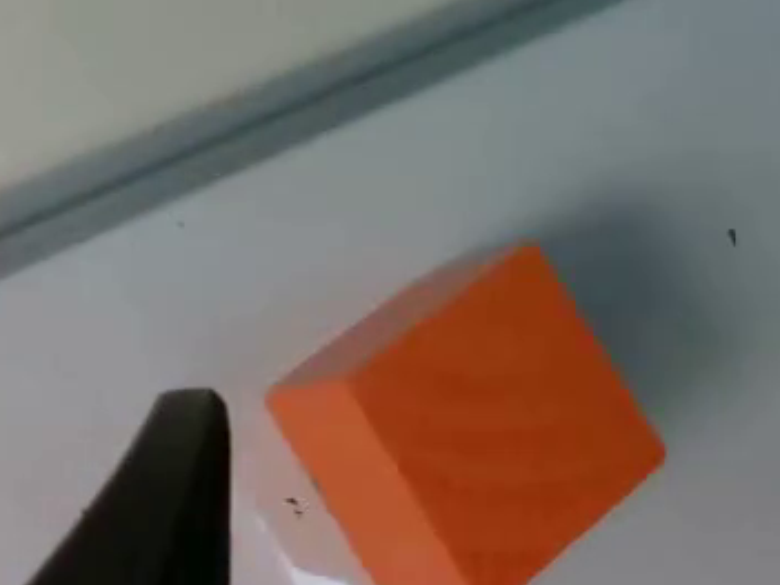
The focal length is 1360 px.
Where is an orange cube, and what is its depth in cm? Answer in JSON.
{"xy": [470, 428], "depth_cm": 24.7}
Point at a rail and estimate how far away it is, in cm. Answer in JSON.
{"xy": [250, 123], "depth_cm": 31.1}
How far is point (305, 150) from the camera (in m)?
0.314
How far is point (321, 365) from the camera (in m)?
0.277
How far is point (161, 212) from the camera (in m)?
0.298
